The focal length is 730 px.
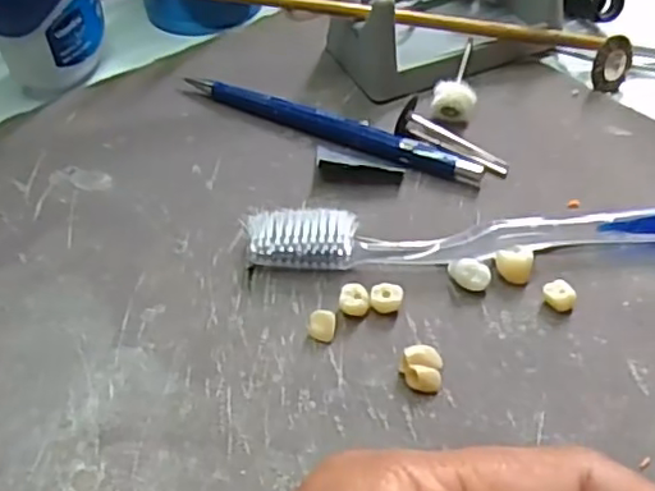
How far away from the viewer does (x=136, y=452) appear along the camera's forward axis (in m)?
0.206

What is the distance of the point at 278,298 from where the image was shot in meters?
0.242

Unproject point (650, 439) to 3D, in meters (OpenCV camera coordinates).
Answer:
(0.090, 0.054, 0.202)

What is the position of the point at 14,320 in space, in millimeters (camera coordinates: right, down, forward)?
(-102, 25, 241)

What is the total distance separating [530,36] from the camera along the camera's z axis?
317mm

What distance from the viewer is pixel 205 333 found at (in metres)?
0.233

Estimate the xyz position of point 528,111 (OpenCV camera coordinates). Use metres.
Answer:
(0.083, -0.055, 0.303)

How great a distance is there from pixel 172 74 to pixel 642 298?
218 mm

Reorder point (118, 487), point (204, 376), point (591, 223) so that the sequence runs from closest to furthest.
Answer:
point (118, 487), point (204, 376), point (591, 223)

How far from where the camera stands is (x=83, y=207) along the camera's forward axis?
0.276 metres

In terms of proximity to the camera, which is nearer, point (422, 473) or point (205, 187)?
point (422, 473)

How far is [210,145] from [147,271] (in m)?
0.070

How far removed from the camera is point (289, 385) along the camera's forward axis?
21.9cm

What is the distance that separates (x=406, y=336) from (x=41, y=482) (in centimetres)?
11.3

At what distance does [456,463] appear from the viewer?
0.442 feet

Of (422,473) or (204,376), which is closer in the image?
(422,473)

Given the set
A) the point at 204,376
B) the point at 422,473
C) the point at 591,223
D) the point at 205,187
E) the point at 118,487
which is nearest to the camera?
the point at 422,473

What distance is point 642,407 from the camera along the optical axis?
208mm

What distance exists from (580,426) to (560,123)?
138 millimetres

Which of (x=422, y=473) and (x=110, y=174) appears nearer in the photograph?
(x=422, y=473)

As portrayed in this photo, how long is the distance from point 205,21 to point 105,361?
201 mm

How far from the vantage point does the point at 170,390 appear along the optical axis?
219 mm

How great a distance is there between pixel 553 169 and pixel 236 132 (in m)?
0.127
